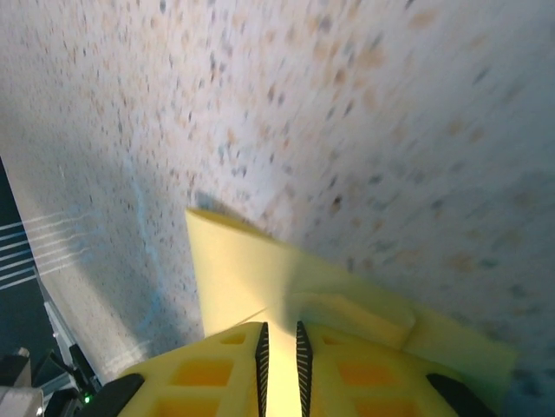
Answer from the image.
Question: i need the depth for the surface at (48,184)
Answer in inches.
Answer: 11.6 inches

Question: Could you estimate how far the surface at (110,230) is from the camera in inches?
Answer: 7.8 inches

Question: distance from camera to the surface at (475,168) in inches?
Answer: 2.0 inches

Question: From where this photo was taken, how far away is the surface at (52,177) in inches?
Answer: 10.8 inches

